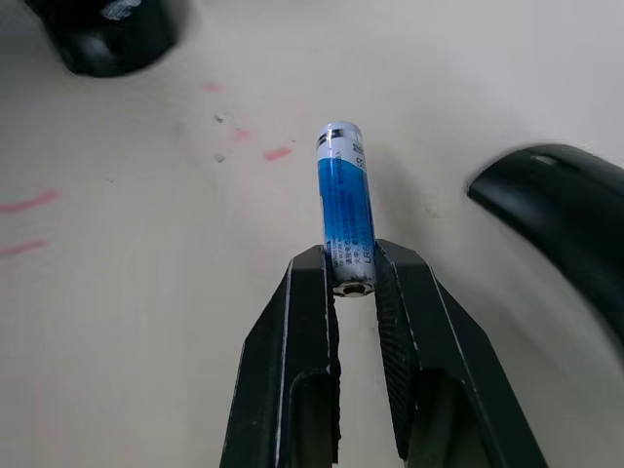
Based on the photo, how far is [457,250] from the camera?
0.140 m

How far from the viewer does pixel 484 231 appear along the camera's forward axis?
0.144 m

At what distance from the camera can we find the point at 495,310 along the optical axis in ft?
0.418

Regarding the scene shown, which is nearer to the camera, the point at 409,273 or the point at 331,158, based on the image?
the point at 409,273

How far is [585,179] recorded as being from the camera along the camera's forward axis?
13.6 centimetres

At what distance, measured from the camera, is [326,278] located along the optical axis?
79mm

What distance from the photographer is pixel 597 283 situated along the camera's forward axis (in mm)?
120

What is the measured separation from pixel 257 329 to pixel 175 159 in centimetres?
11.5

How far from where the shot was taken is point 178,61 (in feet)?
0.636

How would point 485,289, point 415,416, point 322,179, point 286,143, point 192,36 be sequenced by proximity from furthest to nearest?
1. point 192,36
2. point 286,143
3. point 485,289
4. point 322,179
5. point 415,416

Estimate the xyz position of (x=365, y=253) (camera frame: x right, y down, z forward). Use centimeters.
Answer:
(1.3, 0.7, 9.5)

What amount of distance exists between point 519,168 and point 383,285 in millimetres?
92

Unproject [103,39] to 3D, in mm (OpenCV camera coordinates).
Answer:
(-96, -86, 175)

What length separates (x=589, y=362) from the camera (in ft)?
0.389

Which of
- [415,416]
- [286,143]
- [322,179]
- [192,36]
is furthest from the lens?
[192,36]

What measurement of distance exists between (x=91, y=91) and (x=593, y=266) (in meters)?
0.221

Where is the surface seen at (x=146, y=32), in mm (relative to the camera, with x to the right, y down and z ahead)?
(-80, -93, 183)

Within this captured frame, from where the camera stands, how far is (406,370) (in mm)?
61

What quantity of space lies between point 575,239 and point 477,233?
0.031m

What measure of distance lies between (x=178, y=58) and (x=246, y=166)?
8.1cm

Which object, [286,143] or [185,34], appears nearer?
[286,143]

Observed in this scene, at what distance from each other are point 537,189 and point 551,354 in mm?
57

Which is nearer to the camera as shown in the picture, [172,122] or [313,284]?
[313,284]
